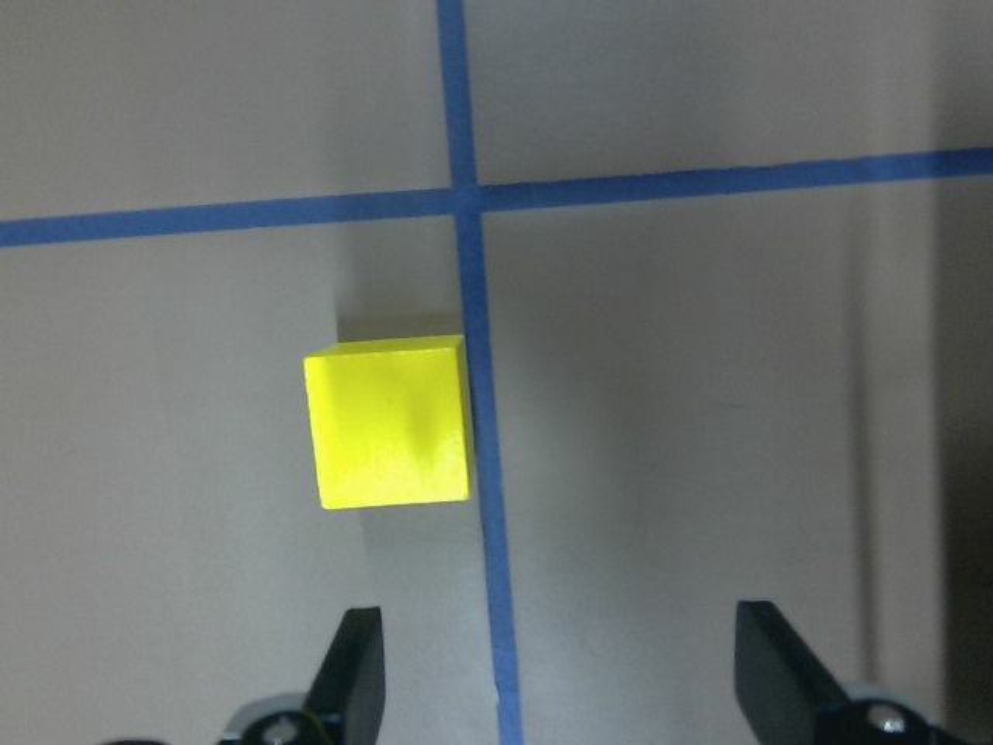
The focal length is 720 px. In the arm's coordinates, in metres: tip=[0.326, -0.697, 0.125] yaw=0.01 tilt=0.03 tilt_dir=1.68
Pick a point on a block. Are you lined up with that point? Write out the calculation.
Block: at (388, 399)
Where the gripper would land: (535, 491)
Gap right in the image ≈ -0.049 m
Gap up in the image ≈ 0.043 m
Image right, in the arm's axes = (cos(yaw), sin(yaw)) = (cos(0.01), sin(0.01)) = (1.000, 0.010)
Image up, in the arm's axes = (-sin(yaw), cos(yaw)) = (-0.010, 1.000)
Move = gap right · image right + gap up · image up = -0.049 · (1.000, 0.010) + 0.043 · (-0.010, 1.000) = (-0.049, 0.043) m
New position = tip + move = (0.326, -0.697) + (-0.049, 0.043) = (0.277, -0.654) m
Length of the move = √((-0.049)² + 0.043²) = 0.065 m
Lined up (within 0.02 m)? 0.065 ≥ 0.02, so no
